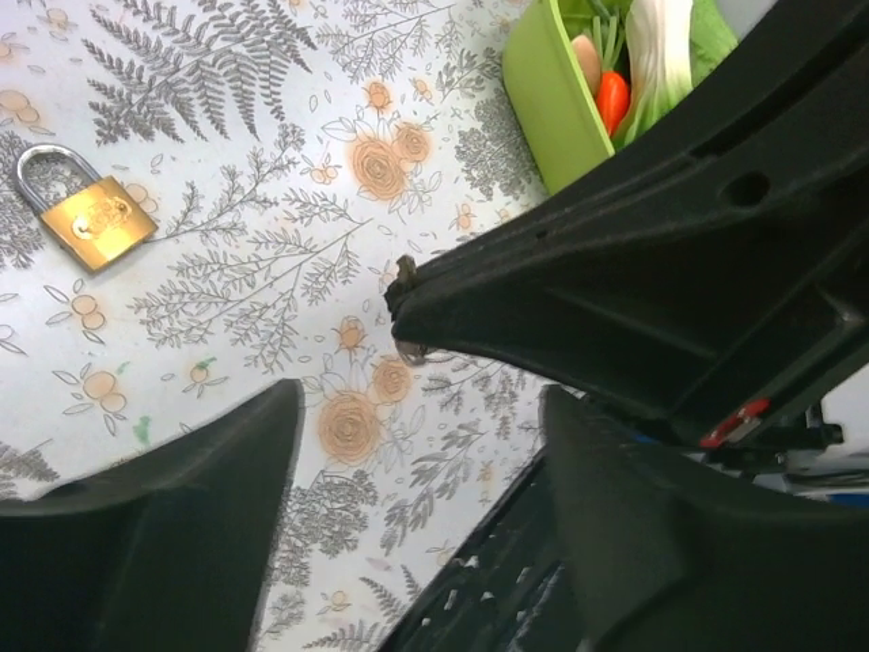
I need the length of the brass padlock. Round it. 6 cm
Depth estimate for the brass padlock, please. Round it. 24 cm
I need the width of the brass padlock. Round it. 3 cm
